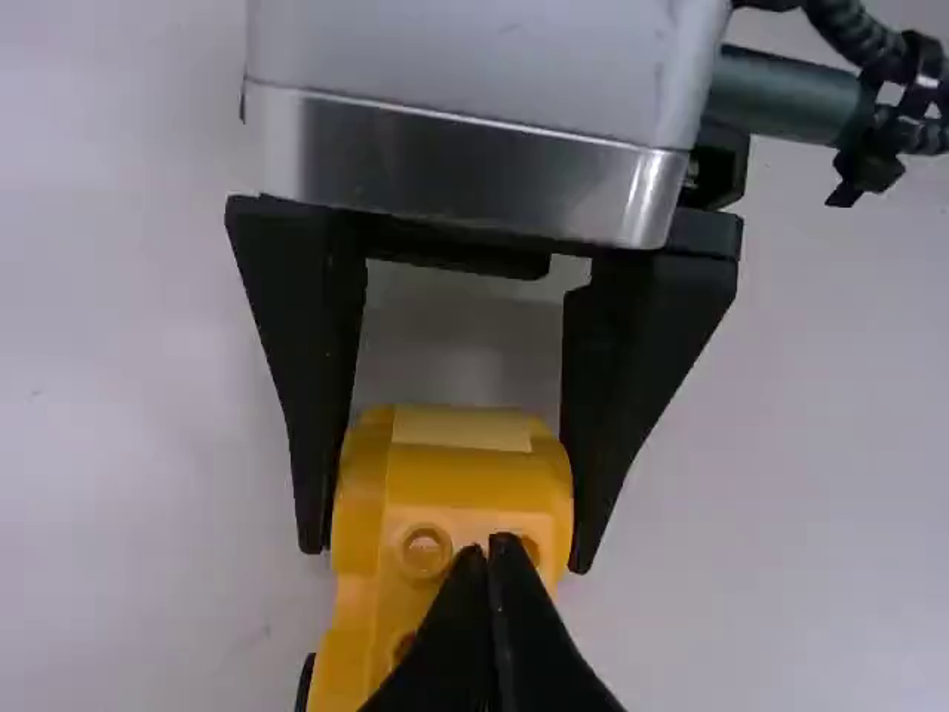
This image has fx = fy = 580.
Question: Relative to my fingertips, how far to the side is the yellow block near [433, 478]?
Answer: Left 11 mm

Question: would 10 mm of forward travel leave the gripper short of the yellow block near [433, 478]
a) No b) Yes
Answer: b

